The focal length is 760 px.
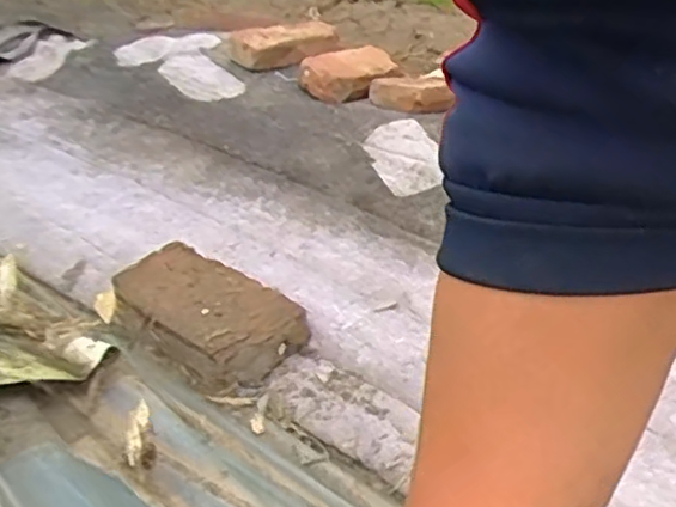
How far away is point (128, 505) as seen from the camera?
590 millimetres

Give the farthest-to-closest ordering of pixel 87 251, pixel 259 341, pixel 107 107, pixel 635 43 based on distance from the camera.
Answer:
pixel 107 107, pixel 87 251, pixel 259 341, pixel 635 43

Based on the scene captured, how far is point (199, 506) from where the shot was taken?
1.945ft

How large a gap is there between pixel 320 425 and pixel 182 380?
6.44 inches

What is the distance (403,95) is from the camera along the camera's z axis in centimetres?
136.1

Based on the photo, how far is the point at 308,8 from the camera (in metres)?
2.240

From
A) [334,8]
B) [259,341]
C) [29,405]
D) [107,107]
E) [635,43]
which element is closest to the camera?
[635,43]

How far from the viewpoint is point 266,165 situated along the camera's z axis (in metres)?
1.262

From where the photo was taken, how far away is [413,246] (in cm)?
104.0

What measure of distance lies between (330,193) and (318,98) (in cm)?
35.1

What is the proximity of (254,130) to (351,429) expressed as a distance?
728 millimetres

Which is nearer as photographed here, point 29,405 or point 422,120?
point 29,405

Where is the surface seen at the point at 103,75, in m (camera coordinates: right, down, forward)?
(-0.478, -0.363, 1.580)

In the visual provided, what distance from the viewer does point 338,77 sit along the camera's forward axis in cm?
146.7

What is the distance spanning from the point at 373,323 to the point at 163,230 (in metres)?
0.379

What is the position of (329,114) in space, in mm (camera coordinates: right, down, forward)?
(-15, -253, 1383)

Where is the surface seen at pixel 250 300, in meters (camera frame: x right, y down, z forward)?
(-0.099, 0.054, 0.871)

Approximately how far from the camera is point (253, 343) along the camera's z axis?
0.824 meters

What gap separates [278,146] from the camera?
130.5 cm

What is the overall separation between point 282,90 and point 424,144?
1.238 ft

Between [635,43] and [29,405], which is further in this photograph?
[29,405]

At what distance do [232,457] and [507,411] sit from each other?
500 mm

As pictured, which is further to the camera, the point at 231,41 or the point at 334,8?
the point at 334,8
